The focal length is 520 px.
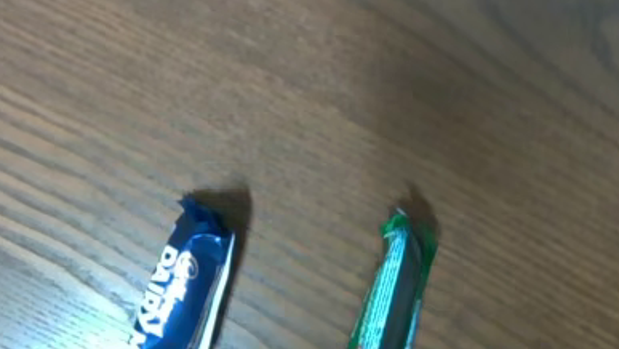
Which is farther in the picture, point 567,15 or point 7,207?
point 567,15

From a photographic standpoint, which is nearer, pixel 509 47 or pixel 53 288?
pixel 53 288

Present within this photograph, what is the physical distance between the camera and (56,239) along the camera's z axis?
0.261 meters

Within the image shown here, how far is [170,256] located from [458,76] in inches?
6.84

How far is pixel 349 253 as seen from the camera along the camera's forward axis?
10.57 inches

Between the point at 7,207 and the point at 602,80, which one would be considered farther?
the point at 602,80

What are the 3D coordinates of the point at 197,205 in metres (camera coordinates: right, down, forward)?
(-0.055, 0.015, 0.254)

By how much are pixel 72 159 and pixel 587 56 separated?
0.278 metres

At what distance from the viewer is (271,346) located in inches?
10.37

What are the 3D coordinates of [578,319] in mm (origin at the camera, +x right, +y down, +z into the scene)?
(144, 78, 273)

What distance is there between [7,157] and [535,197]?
0.900 ft

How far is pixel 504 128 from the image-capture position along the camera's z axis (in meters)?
0.277

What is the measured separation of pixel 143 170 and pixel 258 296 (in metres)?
0.087

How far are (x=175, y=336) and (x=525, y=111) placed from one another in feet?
0.697

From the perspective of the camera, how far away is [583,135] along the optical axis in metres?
0.279

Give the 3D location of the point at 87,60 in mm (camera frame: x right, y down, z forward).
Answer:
(-113, -58, 268)

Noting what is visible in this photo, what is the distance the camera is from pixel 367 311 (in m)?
0.247

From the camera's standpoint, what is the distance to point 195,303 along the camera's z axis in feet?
0.789

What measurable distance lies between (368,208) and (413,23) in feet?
0.332

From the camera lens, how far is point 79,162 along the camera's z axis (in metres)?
0.264

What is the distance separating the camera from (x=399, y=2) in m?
0.278
